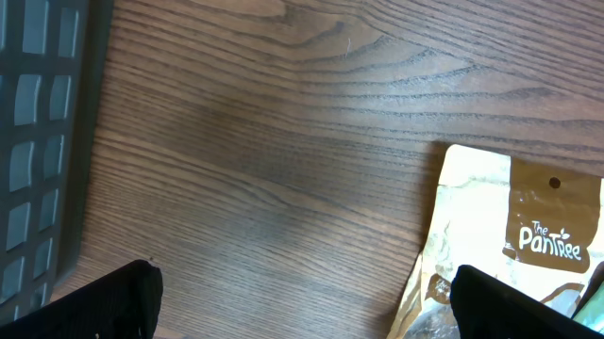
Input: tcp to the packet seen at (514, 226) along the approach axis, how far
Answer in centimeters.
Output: around 8.5 cm
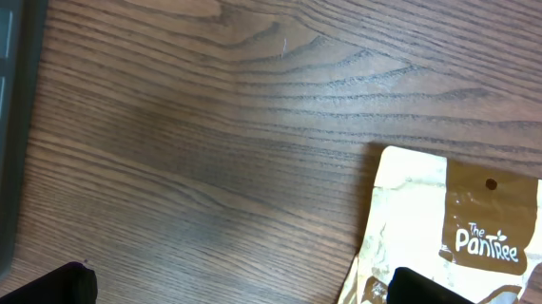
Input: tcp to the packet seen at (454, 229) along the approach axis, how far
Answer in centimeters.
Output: around 8.5 cm
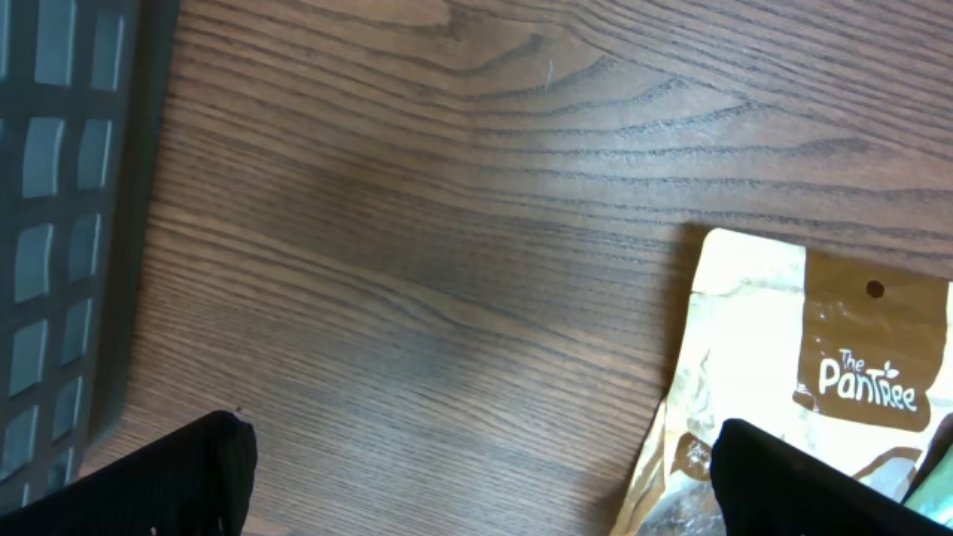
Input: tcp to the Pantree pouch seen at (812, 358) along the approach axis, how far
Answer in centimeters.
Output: around 8.7 cm
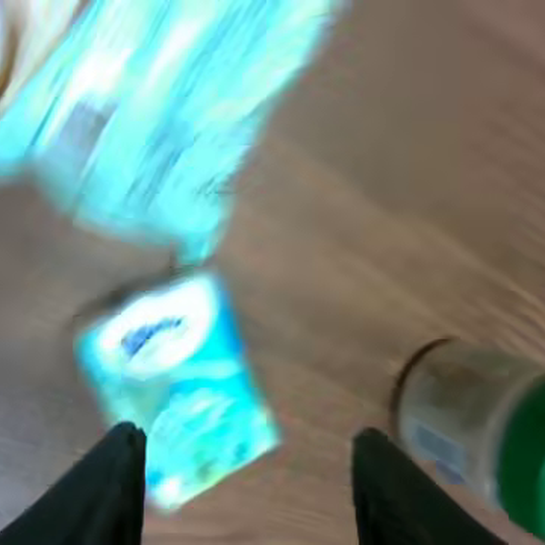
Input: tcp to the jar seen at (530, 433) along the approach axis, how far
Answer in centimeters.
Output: around 6.8 cm
